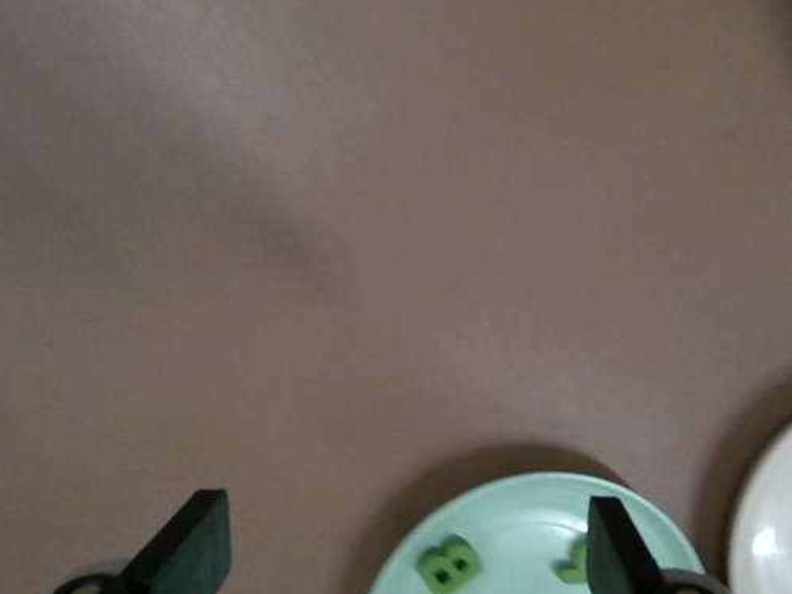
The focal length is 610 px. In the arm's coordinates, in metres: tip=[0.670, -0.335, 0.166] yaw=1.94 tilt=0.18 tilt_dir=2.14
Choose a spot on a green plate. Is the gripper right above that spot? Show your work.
Green plate: pixel (522, 531)
Where the gripper would land: (375, 394)
Gap right in the picture ≈ 0.079 m
Gap up in the picture ≈ -0.081 m
Picture right, in the arm's axes = (cos(yaw), sin(yaw)) = (cos(1.94), sin(1.94)) = (-0.361, 0.933)
Picture up, in the arm's axes = (-sin(yaw), cos(yaw)) = (-0.933, -0.361)
Move = gap right × picture right + gap up × picture up = 0.079 × (-0.361, 0.933) + (-0.081) × (-0.933, -0.361) = (0.047, 0.103) m
Goal = tip + move = (0.670, -0.335) + (0.047, 0.103) = (0.717, -0.232) m
Length of the move = √(0.047² + 0.103²) = 0.113 m
Lined up (within 0.02 m)? 0.113 ≥ 0.02, so no
